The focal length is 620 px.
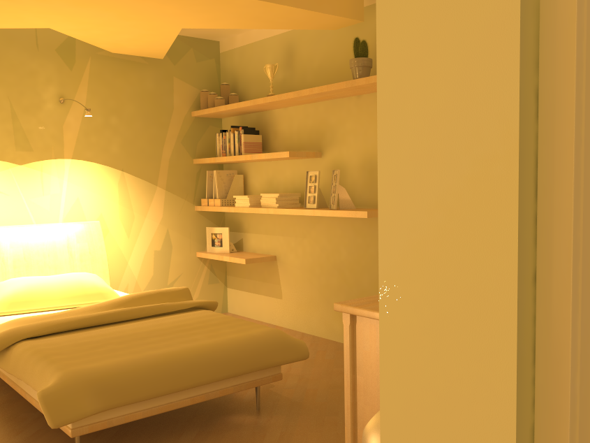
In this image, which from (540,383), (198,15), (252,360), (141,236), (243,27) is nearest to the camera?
(540,383)

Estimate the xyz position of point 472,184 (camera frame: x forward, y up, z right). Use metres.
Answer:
(1.15, 0.07, 0.33)

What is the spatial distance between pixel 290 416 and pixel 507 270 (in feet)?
7.14

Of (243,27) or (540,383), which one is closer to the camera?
(540,383)

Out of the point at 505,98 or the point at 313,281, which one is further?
the point at 313,281

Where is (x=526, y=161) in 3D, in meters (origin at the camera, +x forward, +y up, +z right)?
(1.09, 0.11, 0.41)

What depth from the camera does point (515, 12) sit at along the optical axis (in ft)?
3.50

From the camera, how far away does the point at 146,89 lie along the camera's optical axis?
199 inches

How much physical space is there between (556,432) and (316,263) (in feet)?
11.6

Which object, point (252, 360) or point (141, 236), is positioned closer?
point (252, 360)

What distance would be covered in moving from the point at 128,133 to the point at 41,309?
168 centimetres

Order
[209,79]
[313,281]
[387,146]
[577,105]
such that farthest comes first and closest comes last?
1. [209,79]
2. [313,281]
3. [387,146]
4. [577,105]

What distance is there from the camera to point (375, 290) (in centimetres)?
415

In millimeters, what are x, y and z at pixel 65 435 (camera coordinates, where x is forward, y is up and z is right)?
(2907, -999, -1068)

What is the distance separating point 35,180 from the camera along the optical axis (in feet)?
15.0

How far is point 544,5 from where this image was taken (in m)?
1.08

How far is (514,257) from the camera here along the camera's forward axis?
1090 mm

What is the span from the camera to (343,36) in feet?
14.0

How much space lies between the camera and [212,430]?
2.91m

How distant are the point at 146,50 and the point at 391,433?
13.0 feet

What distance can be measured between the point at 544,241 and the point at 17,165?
417 centimetres

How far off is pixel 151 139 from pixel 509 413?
14.5ft

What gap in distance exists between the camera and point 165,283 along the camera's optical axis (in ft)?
17.1
